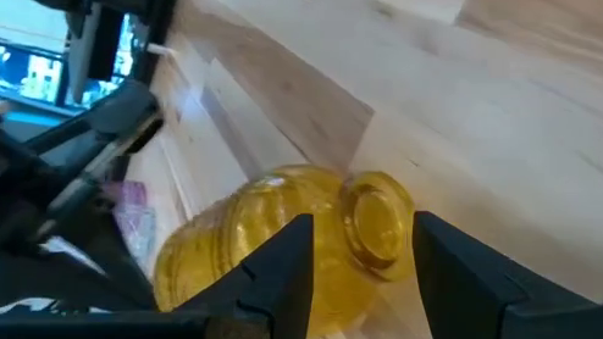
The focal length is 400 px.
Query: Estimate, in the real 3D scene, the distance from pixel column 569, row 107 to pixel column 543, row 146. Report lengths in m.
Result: approximately 0.013 metres
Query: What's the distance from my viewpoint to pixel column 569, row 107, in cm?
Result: approximately 10.7 centimetres
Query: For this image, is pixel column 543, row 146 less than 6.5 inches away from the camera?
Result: yes
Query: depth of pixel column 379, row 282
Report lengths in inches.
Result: approximately 6.1 inches
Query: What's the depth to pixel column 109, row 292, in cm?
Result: approximately 21.2 centimetres
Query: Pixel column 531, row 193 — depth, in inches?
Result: approximately 4.4 inches
